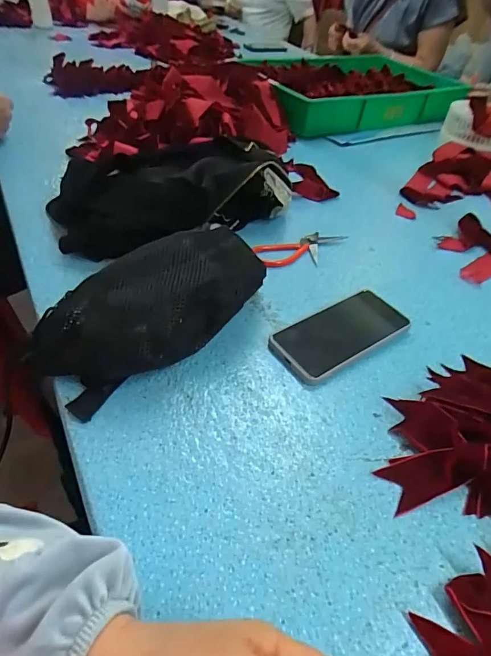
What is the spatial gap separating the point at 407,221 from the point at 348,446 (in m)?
0.457

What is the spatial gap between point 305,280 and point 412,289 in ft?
0.466

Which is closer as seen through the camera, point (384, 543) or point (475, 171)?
point (384, 543)

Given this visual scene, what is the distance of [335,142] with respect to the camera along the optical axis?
2.955 ft

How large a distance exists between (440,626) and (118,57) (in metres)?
1.506

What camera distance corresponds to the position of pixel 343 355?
439mm

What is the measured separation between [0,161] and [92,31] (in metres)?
0.985

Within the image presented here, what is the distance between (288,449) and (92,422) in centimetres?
17.9

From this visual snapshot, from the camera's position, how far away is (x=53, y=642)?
0.199 metres

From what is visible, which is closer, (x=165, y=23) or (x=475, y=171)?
(x=475, y=171)

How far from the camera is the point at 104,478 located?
33.9 centimetres

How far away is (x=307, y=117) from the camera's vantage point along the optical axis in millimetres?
867

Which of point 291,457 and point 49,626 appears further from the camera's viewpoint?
point 291,457

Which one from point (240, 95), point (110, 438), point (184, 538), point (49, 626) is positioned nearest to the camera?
point (49, 626)

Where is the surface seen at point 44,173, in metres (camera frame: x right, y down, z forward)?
(-0.341, -0.263, 0.697)

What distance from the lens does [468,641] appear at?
0.885 ft

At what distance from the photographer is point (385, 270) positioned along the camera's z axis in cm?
57.5

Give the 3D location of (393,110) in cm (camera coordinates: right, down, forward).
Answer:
(34.2, -50.2, 94.7)

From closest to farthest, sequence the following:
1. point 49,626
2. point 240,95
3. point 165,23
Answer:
1. point 49,626
2. point 240,95
3. point 165,23

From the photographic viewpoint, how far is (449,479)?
1.134ft

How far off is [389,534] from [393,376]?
0.547 ft

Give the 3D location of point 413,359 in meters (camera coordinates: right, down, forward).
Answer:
(0.187, 0.035, 0.456)

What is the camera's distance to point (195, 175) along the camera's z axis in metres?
0.563
